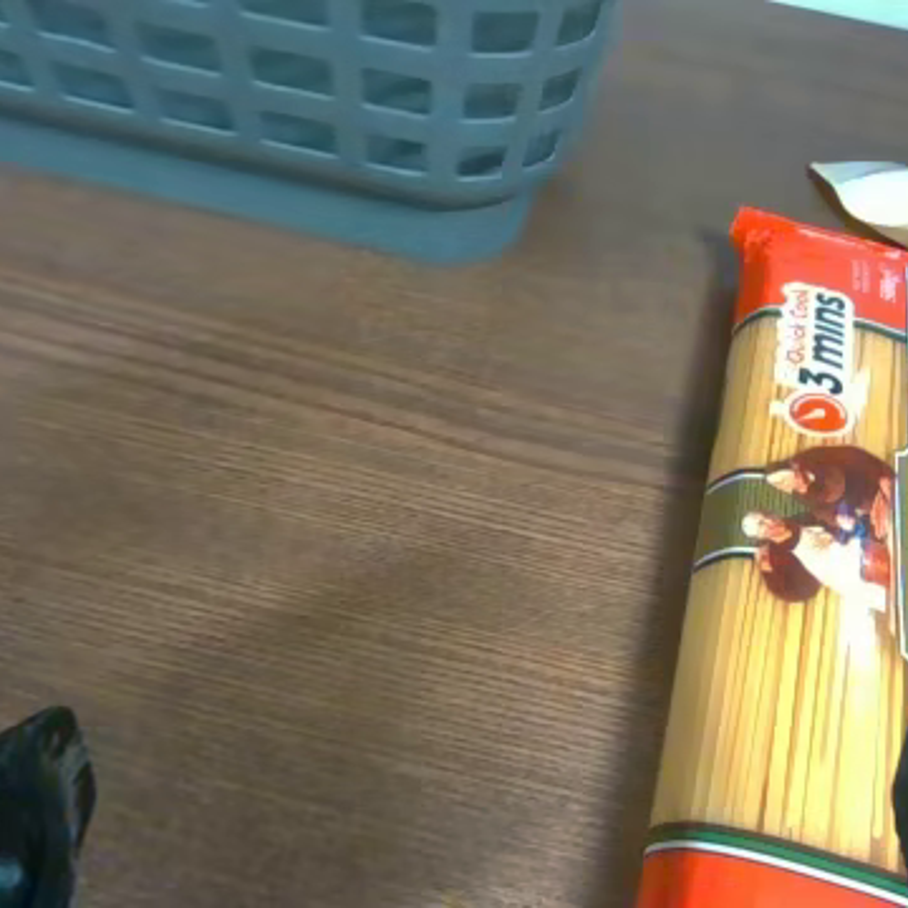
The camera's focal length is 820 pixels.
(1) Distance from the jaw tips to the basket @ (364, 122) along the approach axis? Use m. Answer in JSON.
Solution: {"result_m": 0.216}
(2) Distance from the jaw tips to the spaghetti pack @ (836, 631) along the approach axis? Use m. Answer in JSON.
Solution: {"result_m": 0.096}
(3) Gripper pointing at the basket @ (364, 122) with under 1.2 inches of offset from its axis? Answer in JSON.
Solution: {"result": false}
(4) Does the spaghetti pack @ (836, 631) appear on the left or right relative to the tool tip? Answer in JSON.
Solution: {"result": "right"}
